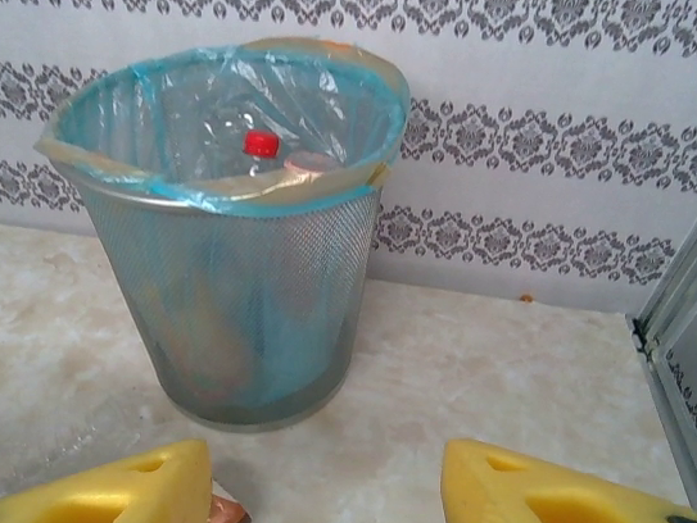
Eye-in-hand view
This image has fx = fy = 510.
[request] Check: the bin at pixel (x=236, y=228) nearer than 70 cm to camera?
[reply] Yep
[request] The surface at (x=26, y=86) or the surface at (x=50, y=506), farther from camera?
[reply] The surface at (x=26, y=86)
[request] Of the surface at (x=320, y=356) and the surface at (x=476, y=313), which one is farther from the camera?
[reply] The surface at (x=476, y=313)
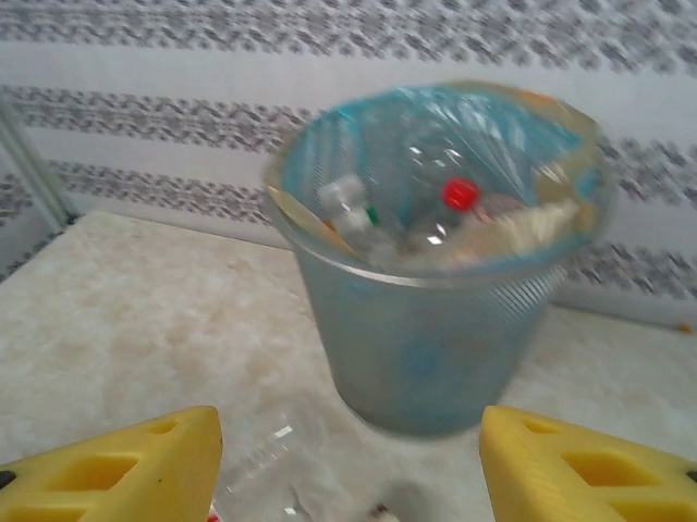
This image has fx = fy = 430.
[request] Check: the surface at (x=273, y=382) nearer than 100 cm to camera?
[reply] Yep
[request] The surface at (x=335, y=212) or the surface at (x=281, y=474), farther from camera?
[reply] The surface at (x=281, y=474)
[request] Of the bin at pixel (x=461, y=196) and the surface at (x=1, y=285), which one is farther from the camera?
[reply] The surface at (x=1, y=285)
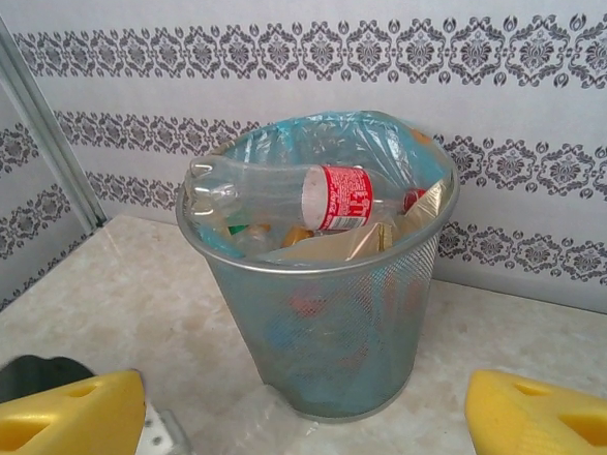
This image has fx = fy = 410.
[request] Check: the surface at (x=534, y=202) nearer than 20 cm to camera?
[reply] Nope
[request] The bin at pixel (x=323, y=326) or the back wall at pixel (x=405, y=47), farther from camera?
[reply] The back wall
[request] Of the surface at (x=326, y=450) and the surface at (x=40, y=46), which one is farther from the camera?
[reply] The surface at (x=40, y=46)
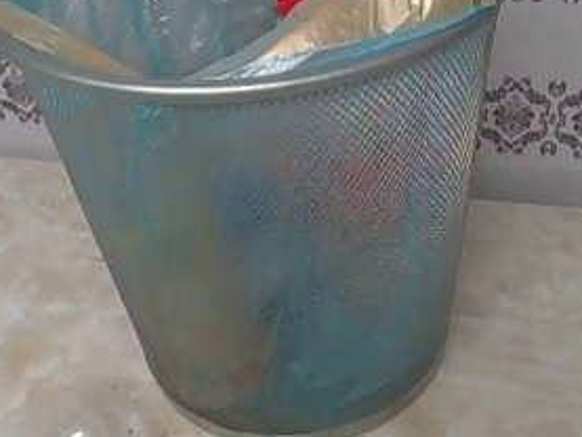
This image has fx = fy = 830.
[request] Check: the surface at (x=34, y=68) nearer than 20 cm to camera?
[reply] Nope
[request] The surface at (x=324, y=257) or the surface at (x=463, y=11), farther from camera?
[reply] The surface at (x=324, y=257)
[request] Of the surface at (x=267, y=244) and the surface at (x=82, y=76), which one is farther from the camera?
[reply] The surface at (x=267, y=244)
